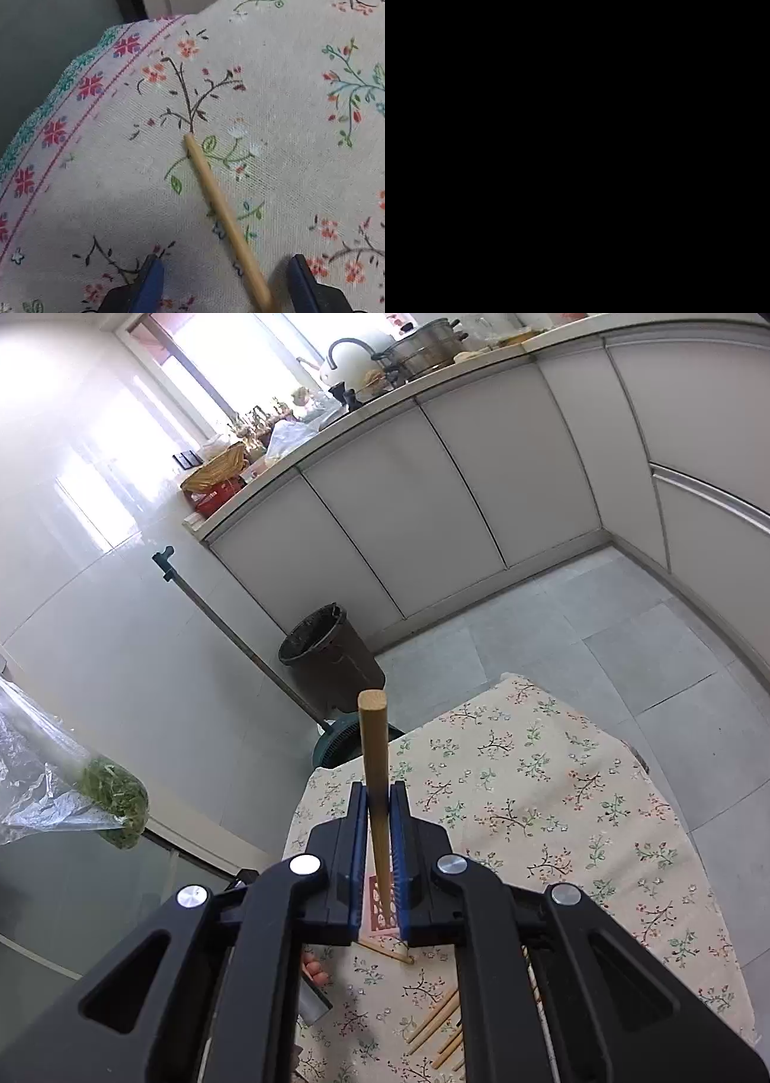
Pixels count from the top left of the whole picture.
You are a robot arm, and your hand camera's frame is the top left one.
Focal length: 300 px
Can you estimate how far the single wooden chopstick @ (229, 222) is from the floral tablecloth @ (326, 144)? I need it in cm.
around 6 centimeters
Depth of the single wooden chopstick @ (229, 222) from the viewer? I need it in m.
around 0.12 meters
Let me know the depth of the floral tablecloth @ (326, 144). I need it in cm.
around 13 centimeters
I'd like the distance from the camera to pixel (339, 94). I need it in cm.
around 13 centimeters
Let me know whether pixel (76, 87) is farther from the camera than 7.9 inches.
no
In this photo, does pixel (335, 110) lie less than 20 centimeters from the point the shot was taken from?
yes
